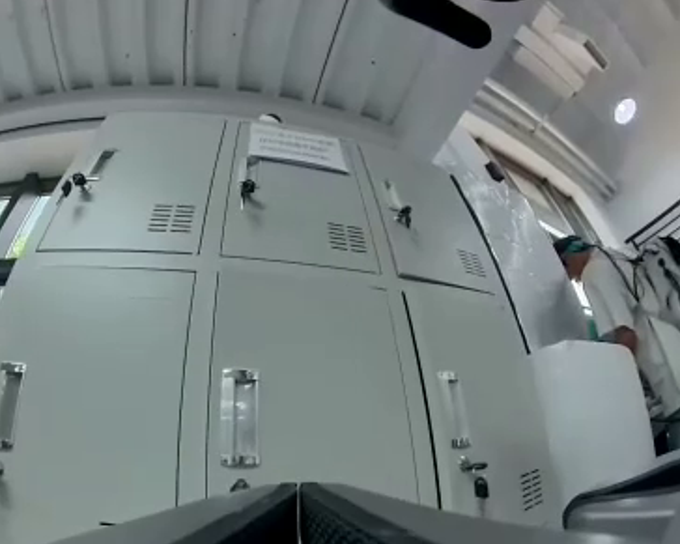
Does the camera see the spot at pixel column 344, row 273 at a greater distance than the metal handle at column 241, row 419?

Yes.

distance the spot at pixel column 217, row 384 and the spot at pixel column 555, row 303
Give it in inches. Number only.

34.6

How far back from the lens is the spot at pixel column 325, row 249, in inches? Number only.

18.2

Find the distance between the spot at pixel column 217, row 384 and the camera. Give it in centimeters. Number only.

27.5

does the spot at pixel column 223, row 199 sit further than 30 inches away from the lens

No.

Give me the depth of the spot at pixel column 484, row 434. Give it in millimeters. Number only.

362

